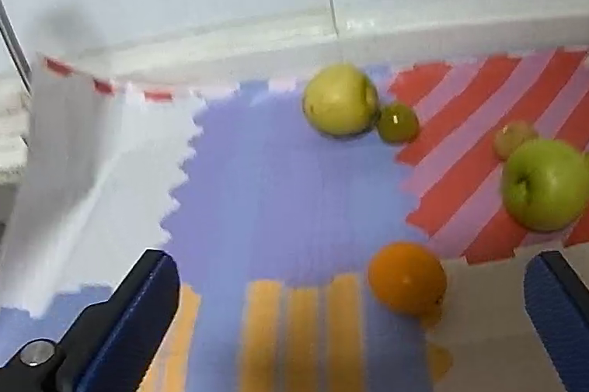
### the small orange at 406,275 broader than 66 millimeters
No.

